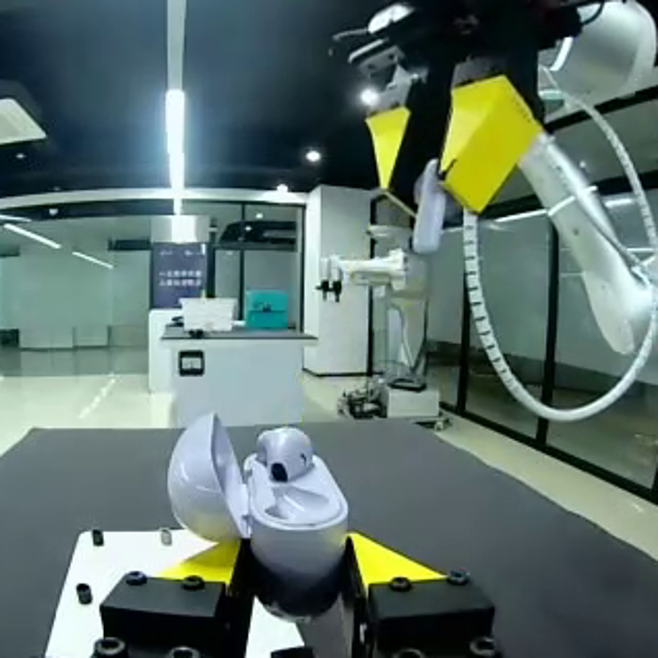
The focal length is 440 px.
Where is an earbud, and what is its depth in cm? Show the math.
Pixel: (284, 445)
Endpoints: (257, 454), (311, 454)
Size in the image = 311 - 257 = 54 px
True size ≈ 1.5 cm
Distance = focal length × true size / size in the image = 440 × 1.5 / 54 = 12.2 cm
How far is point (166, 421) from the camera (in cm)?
292.9
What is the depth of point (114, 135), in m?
3.199
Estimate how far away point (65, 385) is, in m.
3.923
